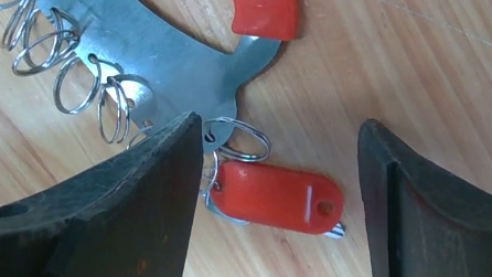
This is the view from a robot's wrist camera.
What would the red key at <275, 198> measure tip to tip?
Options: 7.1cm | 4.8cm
4.8cm
